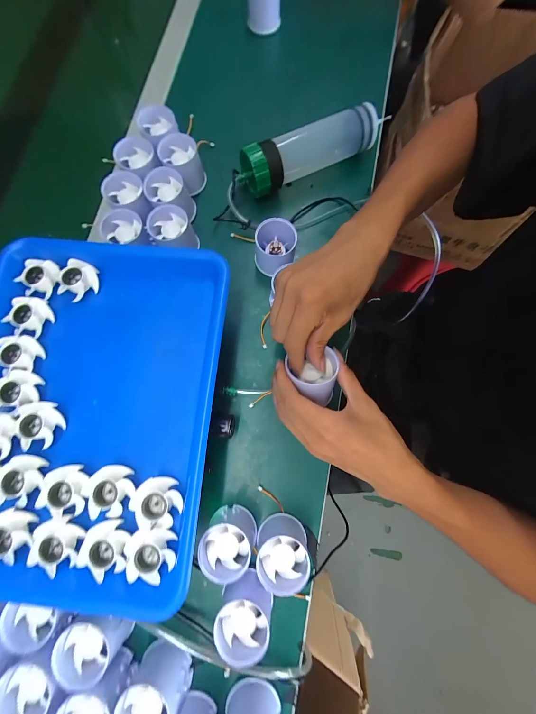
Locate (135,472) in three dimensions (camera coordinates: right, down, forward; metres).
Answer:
(-0.129, 0.113, 0.262)

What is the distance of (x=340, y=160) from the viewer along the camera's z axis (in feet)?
1.306

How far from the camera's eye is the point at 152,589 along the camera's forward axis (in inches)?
9.13

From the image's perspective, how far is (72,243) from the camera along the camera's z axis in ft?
0.961

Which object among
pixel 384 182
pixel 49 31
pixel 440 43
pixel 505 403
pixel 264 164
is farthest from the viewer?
pixel 49 31

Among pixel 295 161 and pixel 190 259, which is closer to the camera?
pixel 190 259

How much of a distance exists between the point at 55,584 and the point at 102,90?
1.538 meters

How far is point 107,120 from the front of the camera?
1113 mm

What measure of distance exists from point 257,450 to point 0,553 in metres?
0.248

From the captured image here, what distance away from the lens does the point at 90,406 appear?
0.285 meters

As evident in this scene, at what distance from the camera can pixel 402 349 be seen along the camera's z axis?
464 millimetres

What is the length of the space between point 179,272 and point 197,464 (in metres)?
0.209

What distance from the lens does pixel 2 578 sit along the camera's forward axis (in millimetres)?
236

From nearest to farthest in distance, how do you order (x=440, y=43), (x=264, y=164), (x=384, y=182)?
(x=384, y=182)
(x=264, y=164)
(x=440, y=43)

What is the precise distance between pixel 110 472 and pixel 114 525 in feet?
0.153

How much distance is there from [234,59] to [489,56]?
52.5 centimetres

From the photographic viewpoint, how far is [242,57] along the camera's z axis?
52.5 cm

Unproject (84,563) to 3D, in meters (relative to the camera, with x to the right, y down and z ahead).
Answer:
(-0.158, 0.178, 0.231)

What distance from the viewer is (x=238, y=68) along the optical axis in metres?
0.555

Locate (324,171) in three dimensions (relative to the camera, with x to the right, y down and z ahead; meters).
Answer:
(0.084, -0.277, 0.400)

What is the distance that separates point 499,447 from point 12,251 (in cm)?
64.4

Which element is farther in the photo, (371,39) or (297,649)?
(371,39)
